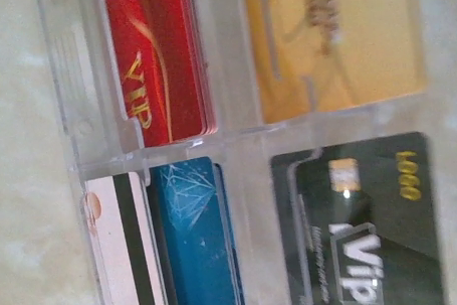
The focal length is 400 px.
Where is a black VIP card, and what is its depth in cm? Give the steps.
Position in the image: (355, 200)
Edge pixels: (288, 270), (438, 253)
Size in the image = √((438 - 288)² + (270 - 253)²) = 151 px
True size ≈ 5.0 cm
Depth = focal length · true size / size in the image = 400 · 5.0 / 151 = 13.2 cm
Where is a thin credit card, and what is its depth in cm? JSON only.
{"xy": [187, 197], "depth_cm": 14.6}
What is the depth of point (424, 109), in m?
0.258
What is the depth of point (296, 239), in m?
0.143
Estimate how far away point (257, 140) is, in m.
0.224
